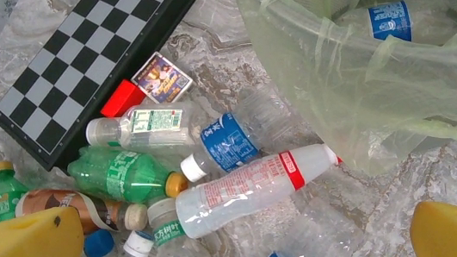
Relative to the red block at (122, 97), is a rightward gripper move in the camera view a move away from or toward it?
Answer:
away from
Pushing it away from the image centre, which direction does the red block at (122, 97) go: left or right?
Answer:
left
